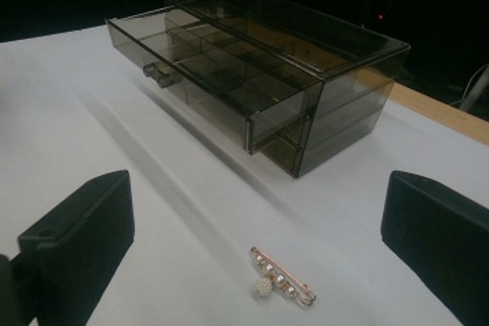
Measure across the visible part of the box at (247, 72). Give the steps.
Physical span: about 30.7 cm
Opposite edges: (106, 22), (377, 119)
Apparent span = sqrt((377 - 106)^2 + (119 - 22)^2) = 288 px
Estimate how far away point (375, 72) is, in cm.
26.4
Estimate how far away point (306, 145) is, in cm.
25.9
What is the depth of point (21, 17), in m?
0.66
